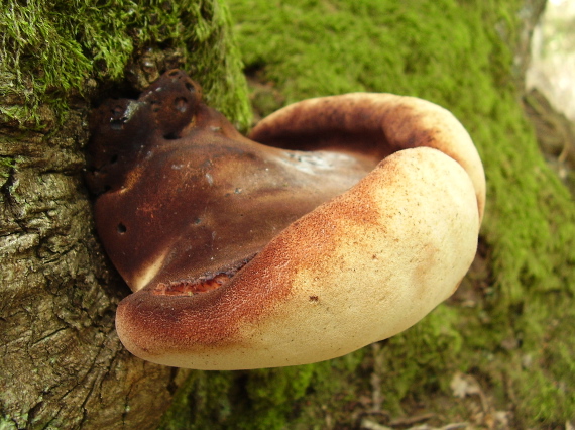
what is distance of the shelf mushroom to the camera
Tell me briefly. The depth is 0.248m.
